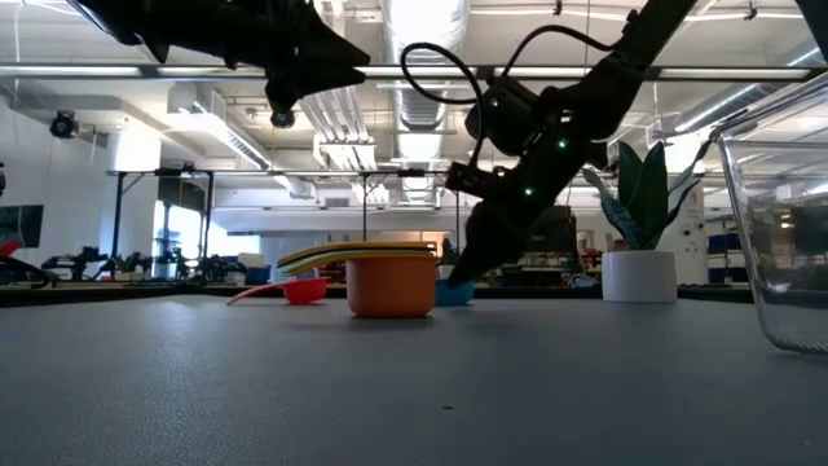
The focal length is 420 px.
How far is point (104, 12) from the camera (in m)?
0.394
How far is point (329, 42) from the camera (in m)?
0.435
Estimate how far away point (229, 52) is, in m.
0.428
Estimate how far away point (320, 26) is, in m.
0.430
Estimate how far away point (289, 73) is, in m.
0.472
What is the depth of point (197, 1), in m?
0.408
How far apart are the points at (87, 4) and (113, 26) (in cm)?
2.9
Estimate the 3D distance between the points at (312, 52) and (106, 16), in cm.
19.3
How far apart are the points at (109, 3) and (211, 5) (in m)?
0.090
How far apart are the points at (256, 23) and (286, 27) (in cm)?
6.2
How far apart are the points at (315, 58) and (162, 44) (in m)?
0.154
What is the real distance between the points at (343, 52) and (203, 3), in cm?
13.8
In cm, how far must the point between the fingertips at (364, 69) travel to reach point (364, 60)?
1.9
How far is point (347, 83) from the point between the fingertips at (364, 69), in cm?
2.6
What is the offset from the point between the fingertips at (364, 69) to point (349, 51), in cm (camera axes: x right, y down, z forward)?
-1.2, -0.9, -2.6
